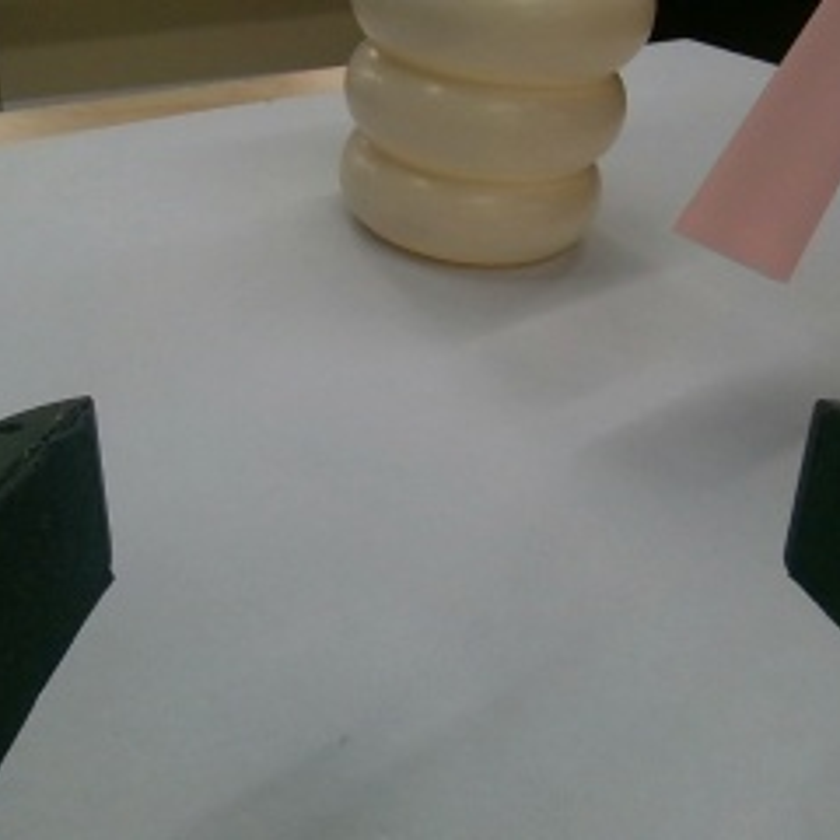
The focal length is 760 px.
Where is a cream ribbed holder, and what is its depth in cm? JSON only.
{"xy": [484, 78], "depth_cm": 24.3}
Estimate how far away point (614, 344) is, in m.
0.255
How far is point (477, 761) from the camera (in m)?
0.141
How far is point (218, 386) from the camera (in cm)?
22.0
